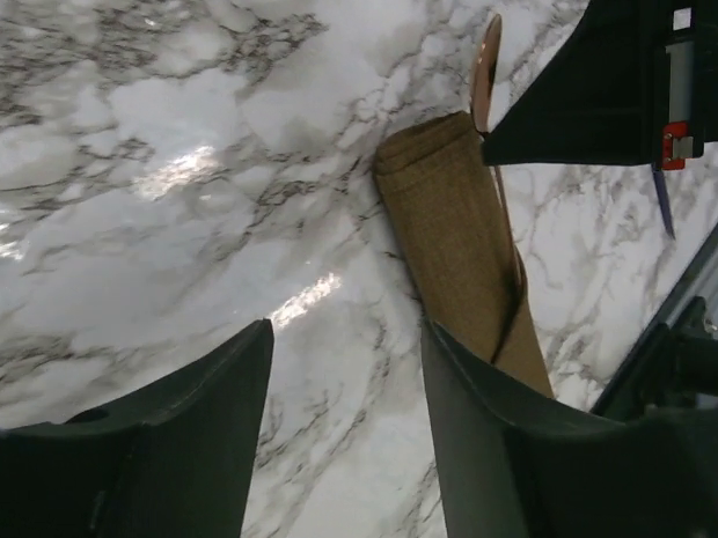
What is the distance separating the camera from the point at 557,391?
0.387 m

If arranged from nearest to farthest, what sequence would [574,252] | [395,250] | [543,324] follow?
[395,250], [543,324], [574,252]

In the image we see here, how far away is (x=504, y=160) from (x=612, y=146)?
0.052m

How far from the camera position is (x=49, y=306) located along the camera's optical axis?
0.591 feet

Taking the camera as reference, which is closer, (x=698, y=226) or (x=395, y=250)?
(x=395, y=250)

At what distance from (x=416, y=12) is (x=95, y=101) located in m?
0.204

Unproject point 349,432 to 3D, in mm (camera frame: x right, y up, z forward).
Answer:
(-6, -95, 263)

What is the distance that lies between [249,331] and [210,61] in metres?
0.149

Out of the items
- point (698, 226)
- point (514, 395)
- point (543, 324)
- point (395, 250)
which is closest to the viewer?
point (514, 395)

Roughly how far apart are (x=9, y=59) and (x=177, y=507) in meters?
0.186

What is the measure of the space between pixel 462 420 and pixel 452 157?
0.196 m

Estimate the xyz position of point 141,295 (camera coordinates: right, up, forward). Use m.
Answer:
(-0.096, -0.012, 0.200)

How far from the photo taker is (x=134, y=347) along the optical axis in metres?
0.198

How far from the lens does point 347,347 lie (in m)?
0.262

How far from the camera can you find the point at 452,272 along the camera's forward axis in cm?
27.1

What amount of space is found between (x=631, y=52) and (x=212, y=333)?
0.717 feet

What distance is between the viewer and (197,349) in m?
0.213

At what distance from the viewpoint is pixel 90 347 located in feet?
0.619

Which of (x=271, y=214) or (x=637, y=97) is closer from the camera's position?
(x=637, y=97)

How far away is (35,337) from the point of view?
178mm

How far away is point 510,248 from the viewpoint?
12.02 inches

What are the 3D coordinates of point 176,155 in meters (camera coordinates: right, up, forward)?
(-0.084, 0.052, 0.208)

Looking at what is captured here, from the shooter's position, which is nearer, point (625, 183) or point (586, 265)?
point (586, 265)
